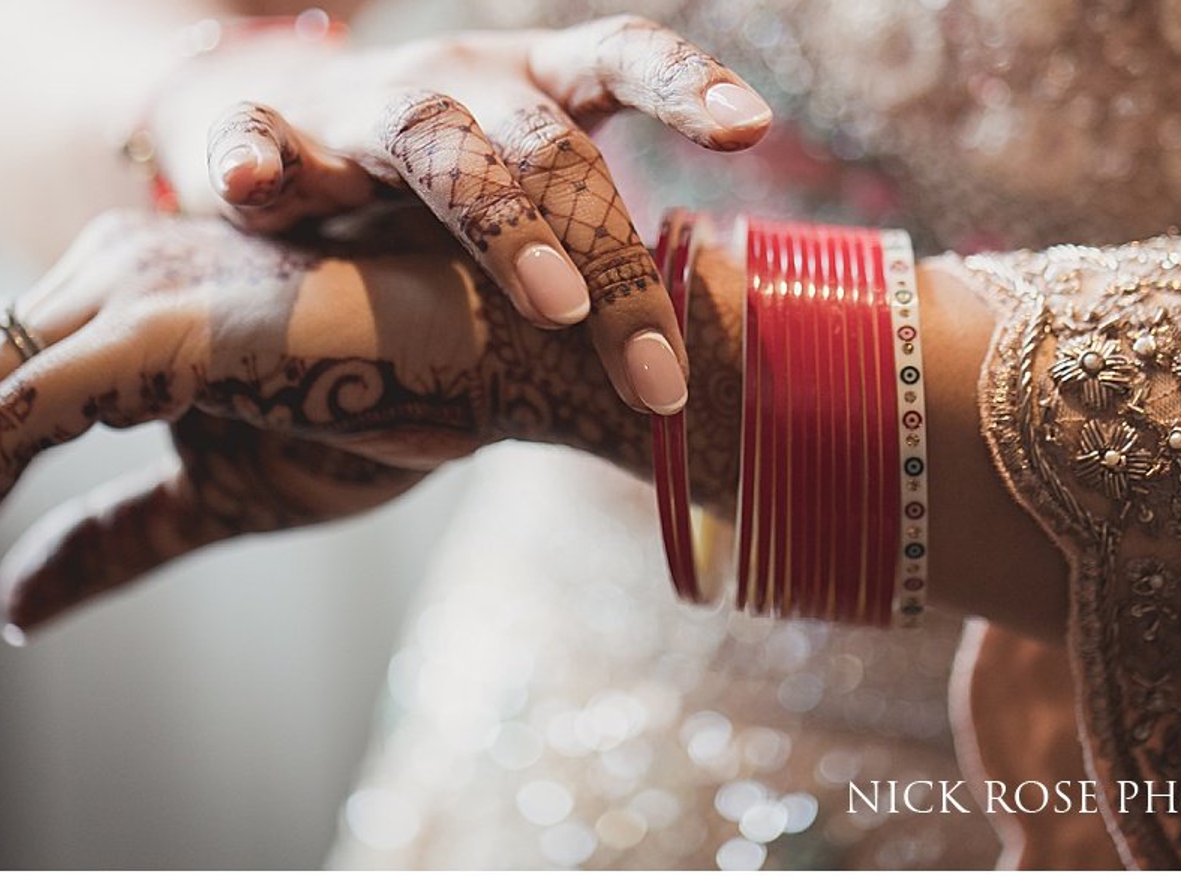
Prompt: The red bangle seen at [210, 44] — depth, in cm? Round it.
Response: 40

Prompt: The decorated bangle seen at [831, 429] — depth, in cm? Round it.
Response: 30

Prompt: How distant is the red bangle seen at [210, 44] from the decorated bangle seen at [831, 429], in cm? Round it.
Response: 18

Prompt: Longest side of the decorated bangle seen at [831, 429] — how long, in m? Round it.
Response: 0.06

